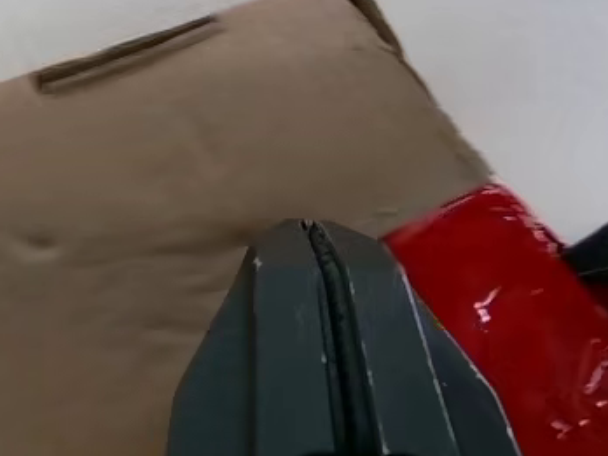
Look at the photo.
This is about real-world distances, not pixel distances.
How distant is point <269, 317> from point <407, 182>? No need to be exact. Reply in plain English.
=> Around 55 mm.
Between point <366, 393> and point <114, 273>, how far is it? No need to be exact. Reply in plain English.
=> About 48 mm.
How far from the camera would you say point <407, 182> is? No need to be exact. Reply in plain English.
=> About 118 mm.
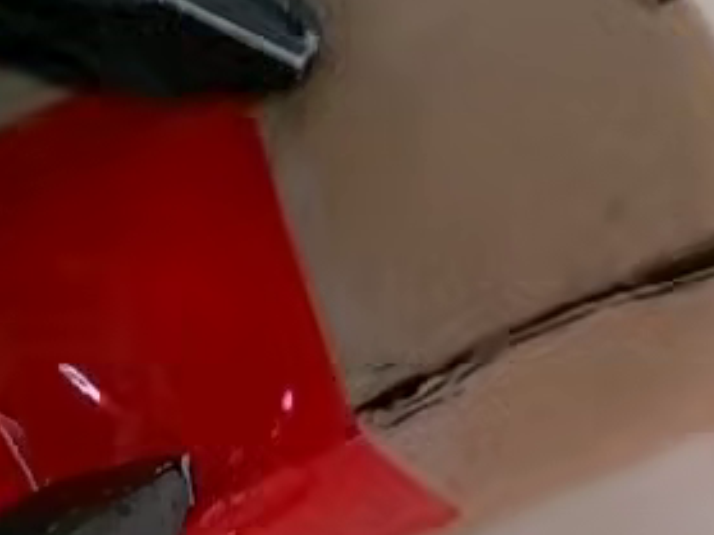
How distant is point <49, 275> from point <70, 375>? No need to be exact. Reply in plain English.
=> Around 12 mm.
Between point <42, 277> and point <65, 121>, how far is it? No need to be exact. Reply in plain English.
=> About 18 mm.
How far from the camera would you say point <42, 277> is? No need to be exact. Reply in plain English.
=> About 116 mm.
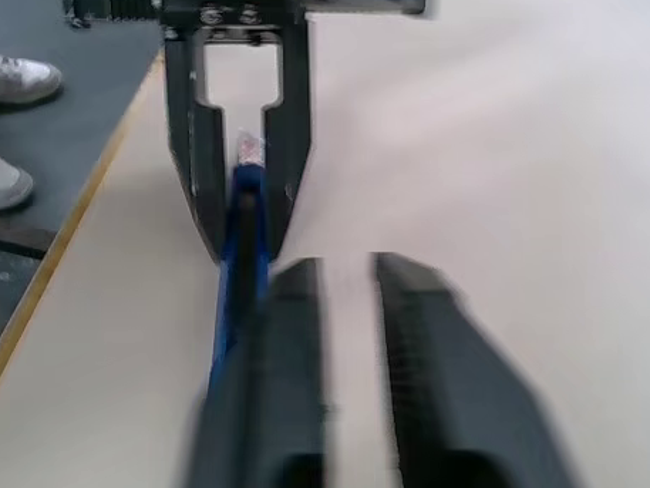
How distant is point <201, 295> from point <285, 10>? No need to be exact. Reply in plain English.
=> Around 84 mm.
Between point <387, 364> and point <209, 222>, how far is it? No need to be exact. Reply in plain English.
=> About 97 mm.
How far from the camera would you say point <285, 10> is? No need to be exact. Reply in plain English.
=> About 148 mm.
